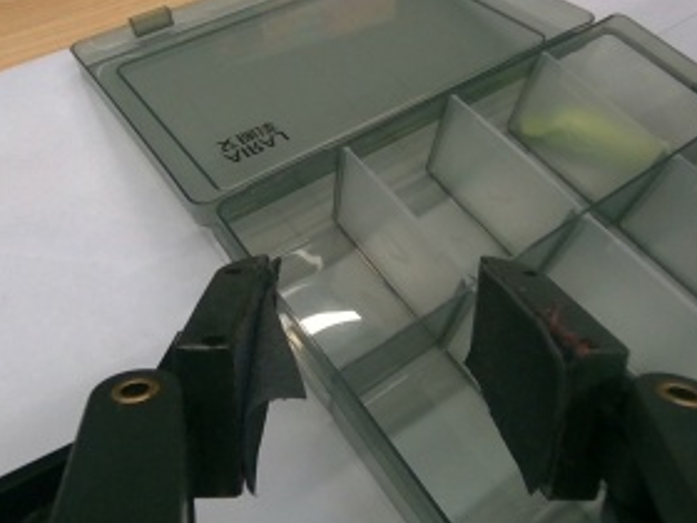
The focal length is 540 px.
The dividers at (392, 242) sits 24.4 cm from the camera.
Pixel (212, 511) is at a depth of 18.8 cm.
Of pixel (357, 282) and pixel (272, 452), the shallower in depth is pixel (272, 452).
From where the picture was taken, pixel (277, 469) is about 20.2 cm away.
